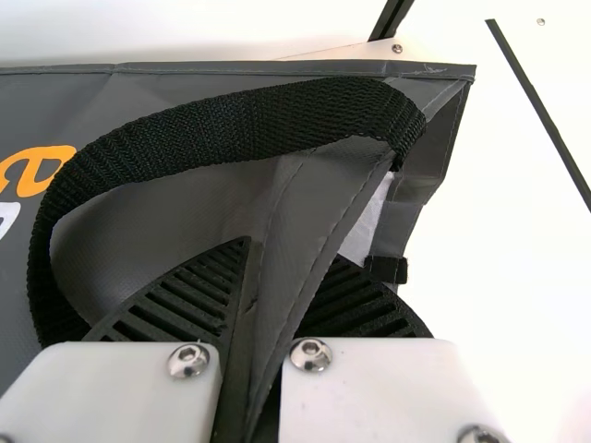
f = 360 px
In this picture, how far from the camera is point (339, 293)?
1: 15cm
2: 23cm
3: 10cm
Answer:
3
Point (244, 54) and point (536, 112): which one is nearer to the camera?
1: point (244, 54)
2: point (536, 112)
Answer:
1
Give an estimate of the distance between point (142, 56) and point (499, 79).
1: 178cm
2: 354cm
3: 90cm
4: 45cm
Answer:
4
